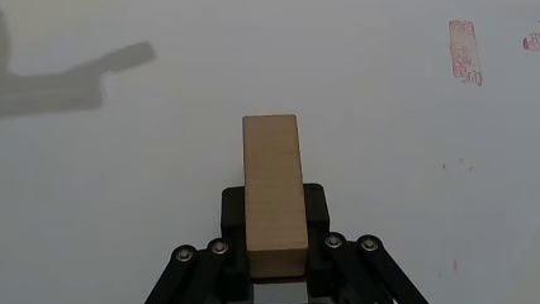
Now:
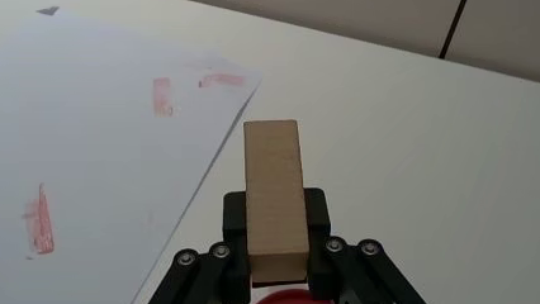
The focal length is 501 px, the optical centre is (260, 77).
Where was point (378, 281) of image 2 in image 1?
on the gripper
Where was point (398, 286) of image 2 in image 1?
on the gripper
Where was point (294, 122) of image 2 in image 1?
moved
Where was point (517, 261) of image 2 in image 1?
out of view
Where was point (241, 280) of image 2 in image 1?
on the gripper
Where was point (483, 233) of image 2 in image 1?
out of view
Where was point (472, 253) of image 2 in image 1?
out of view
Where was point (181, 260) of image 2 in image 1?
on the gripper
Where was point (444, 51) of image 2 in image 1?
out of view
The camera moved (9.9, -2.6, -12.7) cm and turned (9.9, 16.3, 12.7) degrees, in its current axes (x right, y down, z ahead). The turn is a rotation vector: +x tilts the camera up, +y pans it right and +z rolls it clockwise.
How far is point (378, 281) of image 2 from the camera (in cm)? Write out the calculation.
Same point in image 1: it moves with the camera, so can't triangulate
Estimated depth ≈ 13.7 cm
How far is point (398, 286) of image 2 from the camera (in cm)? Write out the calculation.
Same point in image 1: it moves with the camera, so can't triangulate
Estimated depth ≈ 13.1 cm
